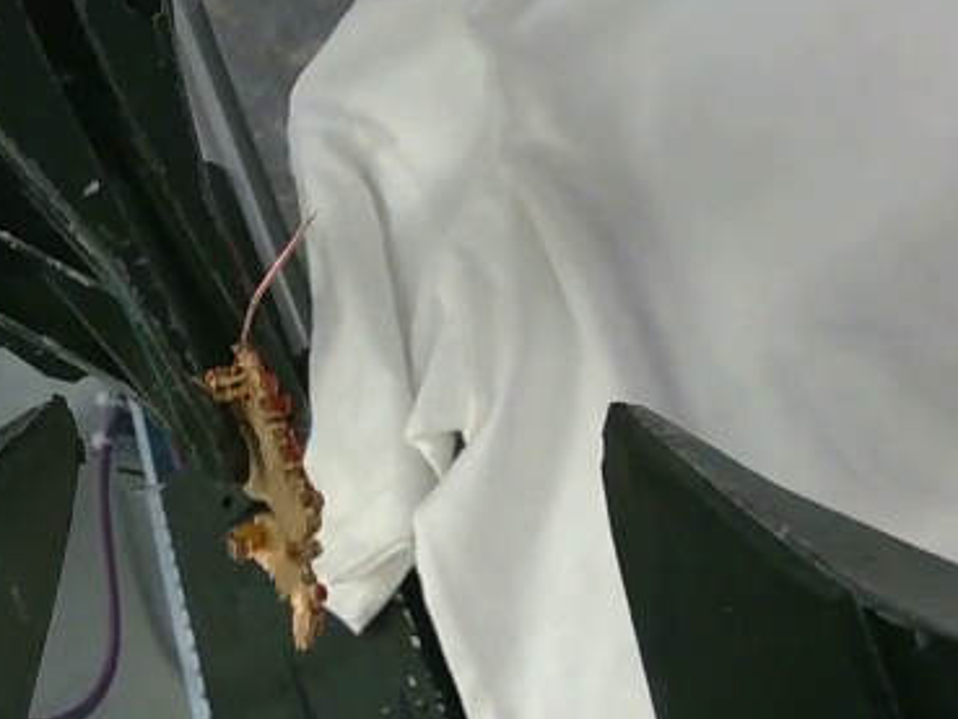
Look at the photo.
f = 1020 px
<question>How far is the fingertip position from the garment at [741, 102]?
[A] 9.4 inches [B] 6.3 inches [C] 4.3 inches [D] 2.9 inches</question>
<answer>A</answer>
